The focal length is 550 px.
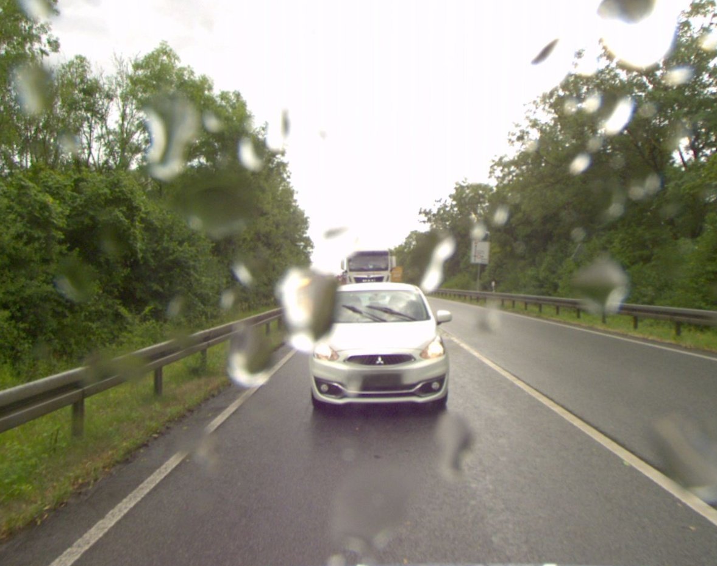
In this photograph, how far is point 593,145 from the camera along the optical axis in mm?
23942

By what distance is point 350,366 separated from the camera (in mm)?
5985

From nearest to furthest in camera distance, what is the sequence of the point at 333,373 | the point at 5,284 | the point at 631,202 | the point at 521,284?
the point at 333,373, the point at 5,284, the point at 631,202, the point at 521,284

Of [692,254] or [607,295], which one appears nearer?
[692,254]

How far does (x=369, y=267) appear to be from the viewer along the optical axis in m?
30.0

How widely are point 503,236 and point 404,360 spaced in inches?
1415

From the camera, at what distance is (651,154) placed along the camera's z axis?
22770mm

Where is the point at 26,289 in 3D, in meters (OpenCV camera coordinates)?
(-6.39, 0.12, 10.75)

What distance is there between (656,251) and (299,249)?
128 feet

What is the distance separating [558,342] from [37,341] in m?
11.5

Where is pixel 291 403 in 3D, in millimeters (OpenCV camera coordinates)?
(-913, 1645, 7585)

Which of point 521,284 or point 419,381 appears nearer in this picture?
point 419,381

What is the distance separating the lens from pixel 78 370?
38.6 ft

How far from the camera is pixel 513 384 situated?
328 inches

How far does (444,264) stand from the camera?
6599 cm

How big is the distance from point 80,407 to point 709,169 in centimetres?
1843

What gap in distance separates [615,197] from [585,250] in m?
3.25

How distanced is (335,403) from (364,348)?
0.72 meters

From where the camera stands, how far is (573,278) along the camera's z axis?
81.1ft

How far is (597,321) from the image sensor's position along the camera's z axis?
59.3 feet

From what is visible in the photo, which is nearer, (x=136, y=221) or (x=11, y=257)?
(x=11, y=257)

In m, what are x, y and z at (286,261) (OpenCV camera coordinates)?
(-5.81, -1.75, 44.96)

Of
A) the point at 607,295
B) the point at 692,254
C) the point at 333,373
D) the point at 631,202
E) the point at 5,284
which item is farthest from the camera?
the point at 631,202
